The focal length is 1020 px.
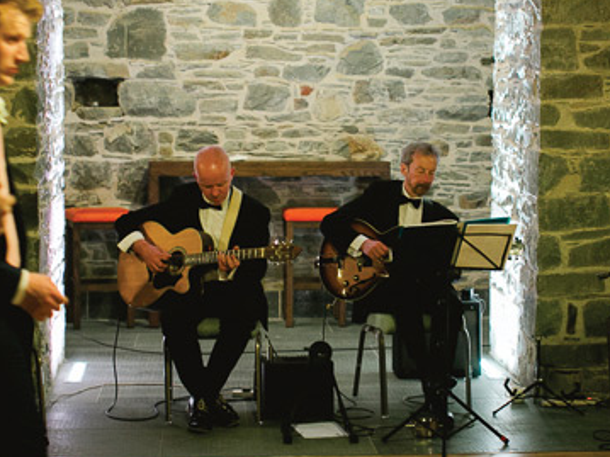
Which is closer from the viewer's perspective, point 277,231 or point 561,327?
point 561,327

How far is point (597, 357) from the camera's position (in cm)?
569

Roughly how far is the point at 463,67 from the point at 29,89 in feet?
13.7

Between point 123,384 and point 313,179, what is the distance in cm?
281

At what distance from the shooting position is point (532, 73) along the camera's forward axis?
568 centimetres

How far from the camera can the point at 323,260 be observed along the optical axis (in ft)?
16.6

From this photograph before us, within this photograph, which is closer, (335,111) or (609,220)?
(609,220)

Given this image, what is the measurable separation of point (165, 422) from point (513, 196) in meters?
2.43

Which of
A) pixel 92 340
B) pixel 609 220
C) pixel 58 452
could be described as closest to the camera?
pixel 58 452

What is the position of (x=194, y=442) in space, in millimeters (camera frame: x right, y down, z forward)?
(-520, 1011, 4894)

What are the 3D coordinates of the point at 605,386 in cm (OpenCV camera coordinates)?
(170, 89, 571)

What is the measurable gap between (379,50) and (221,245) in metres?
3.54

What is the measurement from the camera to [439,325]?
516 centimetres

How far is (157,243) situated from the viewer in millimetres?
5083

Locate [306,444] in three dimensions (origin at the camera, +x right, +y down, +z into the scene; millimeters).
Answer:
(10, 1015, 4842)

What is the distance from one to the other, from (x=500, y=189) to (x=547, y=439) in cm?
193

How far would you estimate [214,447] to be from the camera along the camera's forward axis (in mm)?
4810

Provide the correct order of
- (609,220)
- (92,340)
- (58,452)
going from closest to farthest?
(58,452)
(609,220)
(92,340)

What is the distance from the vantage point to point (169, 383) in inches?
205

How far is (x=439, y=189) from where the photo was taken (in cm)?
838

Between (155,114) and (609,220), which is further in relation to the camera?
(155,114)

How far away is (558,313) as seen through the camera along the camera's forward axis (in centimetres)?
562

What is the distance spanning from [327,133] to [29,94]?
135 inches
